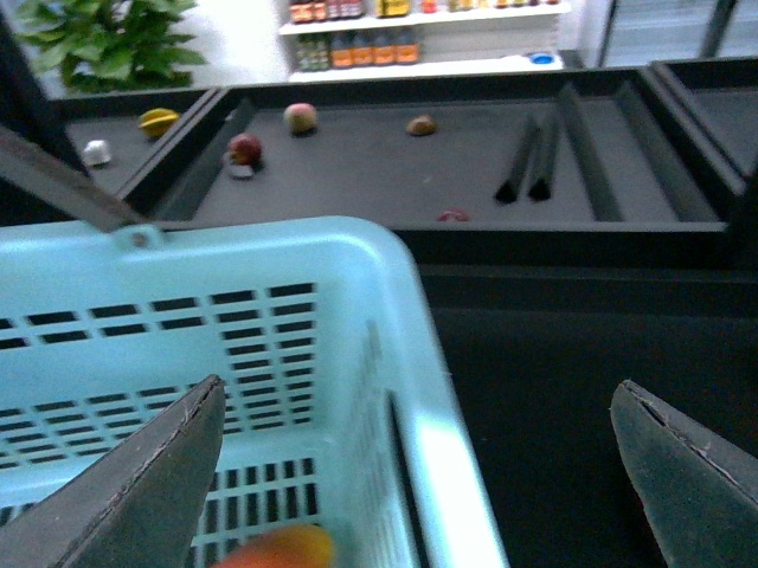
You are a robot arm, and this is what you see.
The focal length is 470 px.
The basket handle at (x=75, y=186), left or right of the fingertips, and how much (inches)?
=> 5.5 in left
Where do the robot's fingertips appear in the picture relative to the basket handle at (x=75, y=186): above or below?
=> below
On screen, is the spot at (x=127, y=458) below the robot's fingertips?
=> yes
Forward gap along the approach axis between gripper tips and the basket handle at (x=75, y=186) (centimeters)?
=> about 12.1 cm
